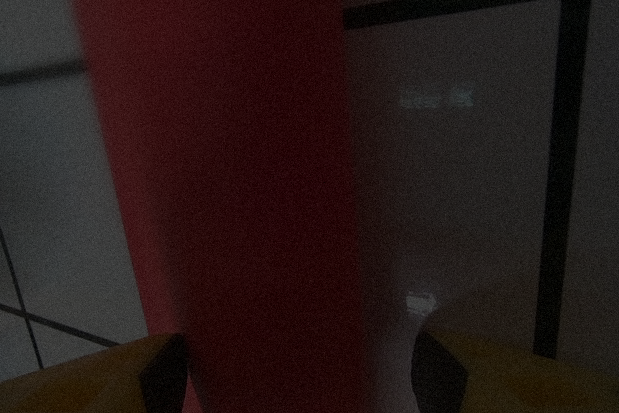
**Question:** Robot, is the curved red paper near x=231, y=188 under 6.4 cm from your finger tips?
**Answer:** yep

